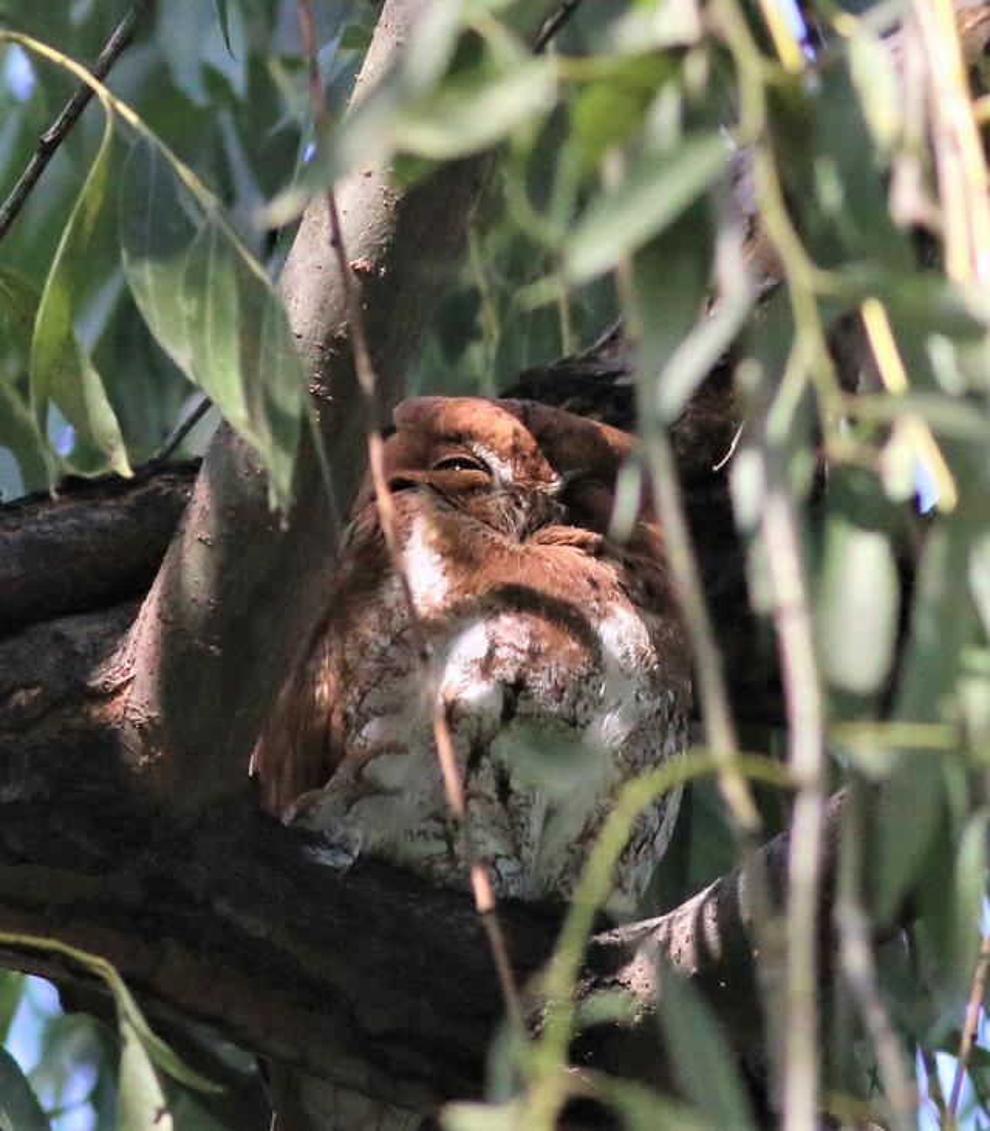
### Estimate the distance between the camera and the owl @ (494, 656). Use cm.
103.1 centimeters

